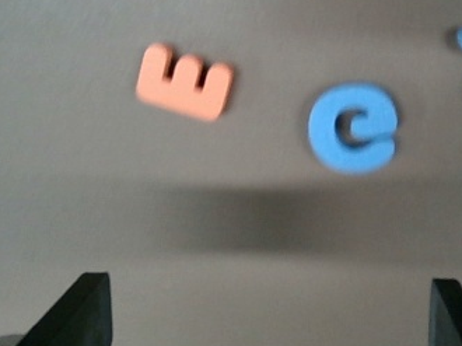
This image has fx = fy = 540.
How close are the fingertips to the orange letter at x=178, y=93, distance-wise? 0.079 m
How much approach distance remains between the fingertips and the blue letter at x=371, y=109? 0.035 m
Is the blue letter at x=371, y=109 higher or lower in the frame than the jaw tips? higher
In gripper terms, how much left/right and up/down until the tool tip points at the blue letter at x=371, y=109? 0.034 m right, 0.055 m up
